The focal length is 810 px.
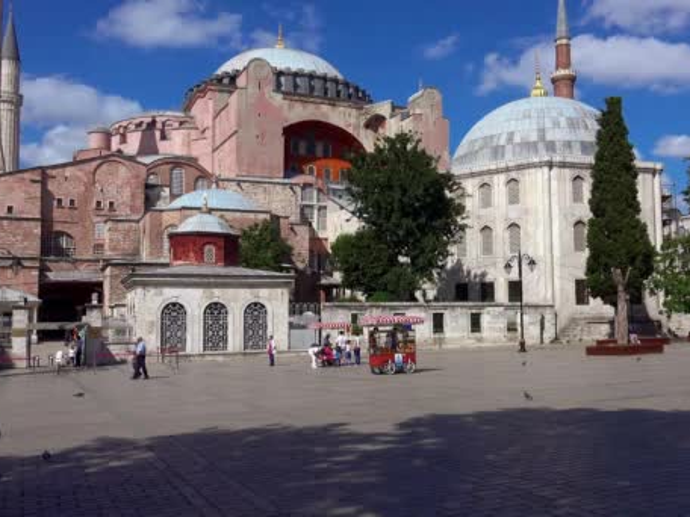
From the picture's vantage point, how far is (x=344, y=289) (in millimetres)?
45096

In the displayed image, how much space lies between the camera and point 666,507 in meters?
5.48

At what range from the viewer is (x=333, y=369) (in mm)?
24286

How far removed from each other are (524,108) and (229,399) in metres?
38.0

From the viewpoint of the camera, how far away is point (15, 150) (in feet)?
214

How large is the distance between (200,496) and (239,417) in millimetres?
5363

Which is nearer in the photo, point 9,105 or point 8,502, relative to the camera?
point 8,502

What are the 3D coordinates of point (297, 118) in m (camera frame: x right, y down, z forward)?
(-3.43, -10.11, 58.54)

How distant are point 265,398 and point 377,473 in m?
8.10

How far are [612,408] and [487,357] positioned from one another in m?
17.5

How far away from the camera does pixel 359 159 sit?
40.2 meters

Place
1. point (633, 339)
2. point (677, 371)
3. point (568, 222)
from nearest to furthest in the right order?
1. point (677, 371)
2. point (633, 339)
3. point (568, 222)

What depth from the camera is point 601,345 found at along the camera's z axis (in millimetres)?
28370

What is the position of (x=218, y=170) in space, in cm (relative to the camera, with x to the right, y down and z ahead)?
(-930, -653, 6010)

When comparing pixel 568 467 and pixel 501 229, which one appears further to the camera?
pixel 501 229

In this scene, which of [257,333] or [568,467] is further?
[257,333]

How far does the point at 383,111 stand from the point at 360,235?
25.5m

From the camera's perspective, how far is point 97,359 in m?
30.0

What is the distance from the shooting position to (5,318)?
32114 millimetres

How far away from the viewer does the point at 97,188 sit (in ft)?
170

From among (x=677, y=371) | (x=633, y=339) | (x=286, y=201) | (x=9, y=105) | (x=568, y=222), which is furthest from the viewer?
(x=9, y=105)

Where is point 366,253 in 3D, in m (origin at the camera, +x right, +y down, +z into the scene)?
(1.07, -0.26, 38.97)

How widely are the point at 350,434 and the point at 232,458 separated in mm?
1828
